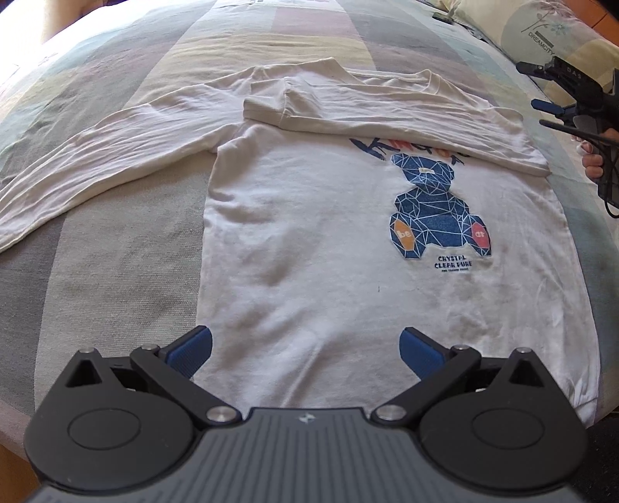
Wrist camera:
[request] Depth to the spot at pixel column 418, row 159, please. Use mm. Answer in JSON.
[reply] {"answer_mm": 270}
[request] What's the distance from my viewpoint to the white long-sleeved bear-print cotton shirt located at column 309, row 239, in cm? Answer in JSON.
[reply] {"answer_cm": 21.8}
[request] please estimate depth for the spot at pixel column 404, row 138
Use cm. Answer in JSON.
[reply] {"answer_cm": 27.8}
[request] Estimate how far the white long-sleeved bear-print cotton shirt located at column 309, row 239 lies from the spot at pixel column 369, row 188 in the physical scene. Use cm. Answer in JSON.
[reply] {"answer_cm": 7.9}
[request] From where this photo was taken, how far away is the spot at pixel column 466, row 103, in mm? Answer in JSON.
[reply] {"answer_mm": 347}
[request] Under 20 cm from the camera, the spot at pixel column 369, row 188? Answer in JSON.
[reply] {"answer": false}
